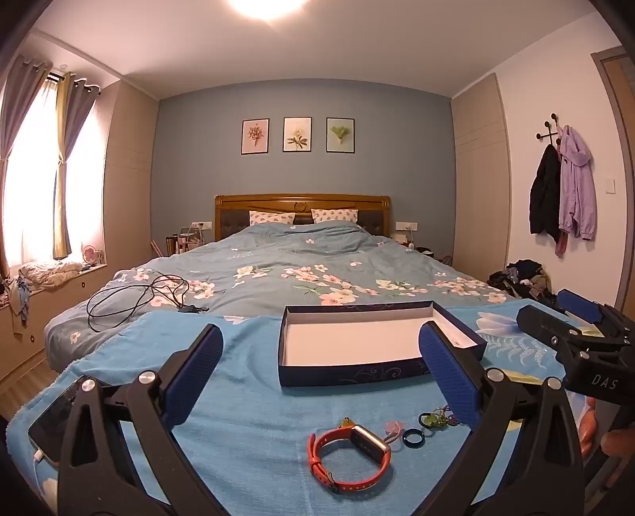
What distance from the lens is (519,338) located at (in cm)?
31.8

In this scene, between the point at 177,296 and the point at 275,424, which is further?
the point at 177,296

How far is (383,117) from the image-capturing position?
229.6 cm

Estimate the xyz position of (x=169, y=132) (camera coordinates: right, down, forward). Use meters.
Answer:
(-1.791, -1.467, 2.226)

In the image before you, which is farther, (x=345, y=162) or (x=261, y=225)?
(x=345, y=162)

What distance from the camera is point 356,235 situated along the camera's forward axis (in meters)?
2.019

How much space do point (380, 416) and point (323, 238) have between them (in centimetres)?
178.1

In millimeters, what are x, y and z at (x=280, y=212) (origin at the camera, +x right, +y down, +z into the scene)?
(-385, -422, 2338)

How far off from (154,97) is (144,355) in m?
3.214

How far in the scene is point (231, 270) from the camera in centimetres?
103.4

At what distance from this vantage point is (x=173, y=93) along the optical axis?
207.3 centimetres

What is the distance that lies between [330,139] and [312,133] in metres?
0.190

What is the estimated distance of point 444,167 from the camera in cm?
240.6

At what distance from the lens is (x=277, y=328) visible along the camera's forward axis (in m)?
0.411

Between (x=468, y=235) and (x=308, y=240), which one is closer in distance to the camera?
(x=308, y=240)

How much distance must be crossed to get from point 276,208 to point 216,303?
1771 millimetres

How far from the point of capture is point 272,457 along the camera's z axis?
0.156 m

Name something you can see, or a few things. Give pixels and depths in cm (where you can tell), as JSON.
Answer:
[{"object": "dark ring", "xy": [412, 439]}, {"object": "pink clip", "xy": [393, 429], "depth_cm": 19.0}, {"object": "blue towel", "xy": [238, 389], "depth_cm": 24.6}]
